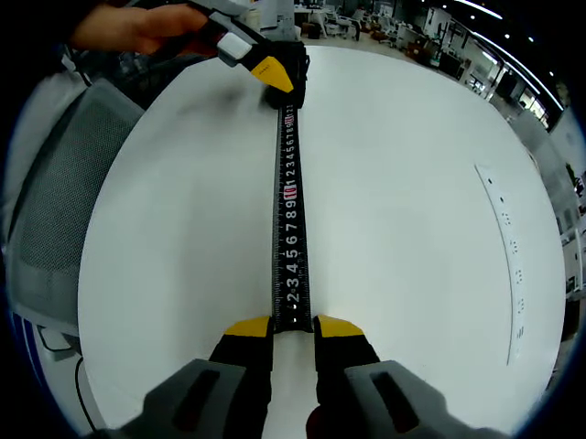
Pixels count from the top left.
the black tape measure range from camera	11 cm
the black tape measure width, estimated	2 cm
